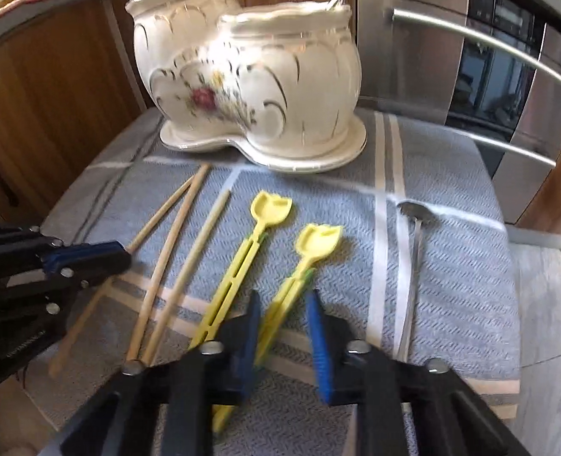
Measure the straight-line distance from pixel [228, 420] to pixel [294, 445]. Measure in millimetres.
Somewhere around 33 mm.

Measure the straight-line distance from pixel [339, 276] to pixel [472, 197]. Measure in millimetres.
Somewhere around 131 mm.

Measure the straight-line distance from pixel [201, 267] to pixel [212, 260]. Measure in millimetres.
Somewhere around 8 mm.

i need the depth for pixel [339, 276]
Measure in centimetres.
Looks like 14.0 cm.

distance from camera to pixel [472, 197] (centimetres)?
About 16.3 cm.

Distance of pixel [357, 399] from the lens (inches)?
2.4 in from the camera.

